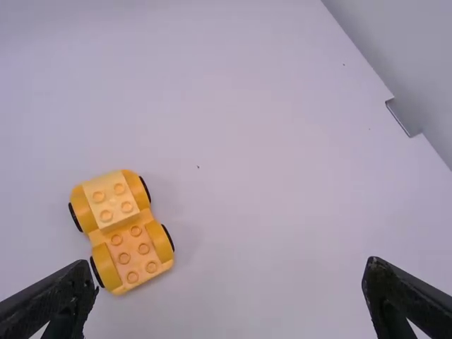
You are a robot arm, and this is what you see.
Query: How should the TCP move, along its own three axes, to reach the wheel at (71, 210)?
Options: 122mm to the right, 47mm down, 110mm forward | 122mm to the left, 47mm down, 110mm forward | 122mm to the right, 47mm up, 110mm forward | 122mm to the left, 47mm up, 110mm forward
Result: 122mm to the left, 47mm down, 110mm forward
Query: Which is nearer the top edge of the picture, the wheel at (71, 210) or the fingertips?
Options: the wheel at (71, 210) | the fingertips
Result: the wheel at (71, 210)
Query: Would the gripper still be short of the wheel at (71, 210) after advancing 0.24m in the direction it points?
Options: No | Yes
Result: No
